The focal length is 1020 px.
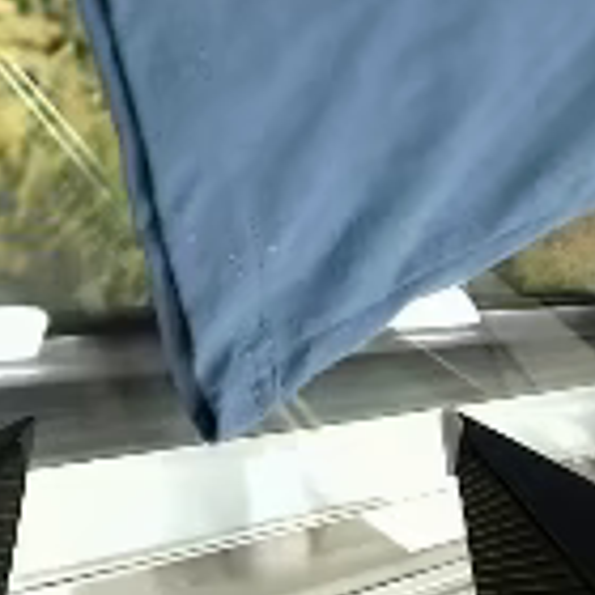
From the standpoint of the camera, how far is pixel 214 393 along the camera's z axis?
246 millimetres

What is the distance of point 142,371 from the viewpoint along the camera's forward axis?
0.23 meters

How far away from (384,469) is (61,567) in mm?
110

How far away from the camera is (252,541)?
0.30 metres

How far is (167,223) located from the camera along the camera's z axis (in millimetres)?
202

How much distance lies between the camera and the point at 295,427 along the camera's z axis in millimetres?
275

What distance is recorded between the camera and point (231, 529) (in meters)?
0.29

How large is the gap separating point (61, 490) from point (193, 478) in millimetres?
39

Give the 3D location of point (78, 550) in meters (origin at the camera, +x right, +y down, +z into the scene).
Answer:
(-0.055, 0.063, 0.252)

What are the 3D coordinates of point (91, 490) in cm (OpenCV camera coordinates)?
(-4.9, 4.6, 24.1)

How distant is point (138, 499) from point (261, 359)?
48mm

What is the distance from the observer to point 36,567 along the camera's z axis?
24.6cm

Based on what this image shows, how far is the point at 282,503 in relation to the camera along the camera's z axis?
296 mm

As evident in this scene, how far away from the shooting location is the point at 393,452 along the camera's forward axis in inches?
12.42

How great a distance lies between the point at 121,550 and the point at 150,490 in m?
0.02

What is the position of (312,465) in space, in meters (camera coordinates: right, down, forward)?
(0.004, 0.048, 0.292)
